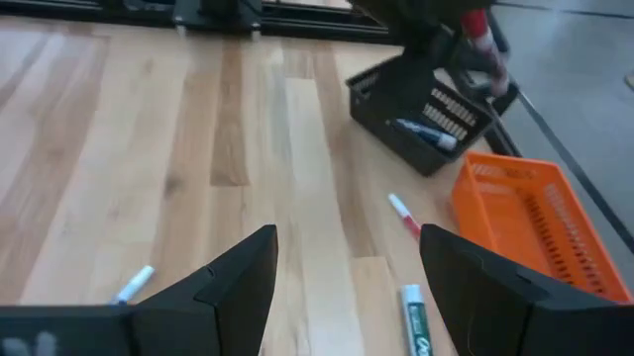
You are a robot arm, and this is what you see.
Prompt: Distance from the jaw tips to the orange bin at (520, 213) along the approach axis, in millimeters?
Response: 236 millimeters

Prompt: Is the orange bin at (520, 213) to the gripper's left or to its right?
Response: right

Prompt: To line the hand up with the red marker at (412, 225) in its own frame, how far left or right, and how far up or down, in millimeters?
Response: 86 millimeters right, 106 millimeters down

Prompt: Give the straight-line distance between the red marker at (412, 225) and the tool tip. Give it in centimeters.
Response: 24.1 centimeters

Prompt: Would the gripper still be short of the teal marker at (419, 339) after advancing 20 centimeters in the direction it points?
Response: no

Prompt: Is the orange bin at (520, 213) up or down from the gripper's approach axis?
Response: down

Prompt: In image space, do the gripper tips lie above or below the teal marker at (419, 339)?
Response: above

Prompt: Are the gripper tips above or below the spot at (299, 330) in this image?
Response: above

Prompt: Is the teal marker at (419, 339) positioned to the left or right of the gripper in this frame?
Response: right

